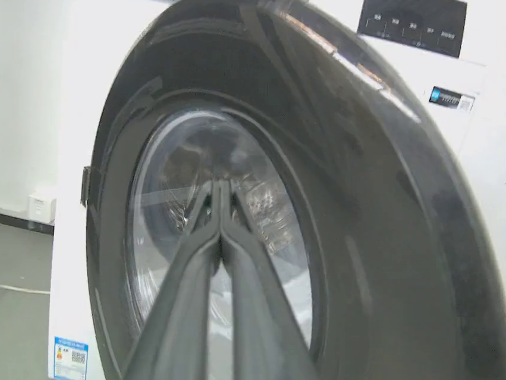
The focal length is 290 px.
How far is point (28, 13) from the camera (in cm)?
93.6
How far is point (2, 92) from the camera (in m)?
1.00
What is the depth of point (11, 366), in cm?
61.5
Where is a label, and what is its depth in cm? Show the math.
Location: (71, 350)
Opposite edges: (54, 359), (87, 363)
Apparent span = √((87 − 54)² + (363 − 359)²) = 33 px
True span ≈ 6.8 cm
Distance from the camera = focal length × true span ÷ apparent span = 290 × 6.8 ÷ 33 = 59.8 cm
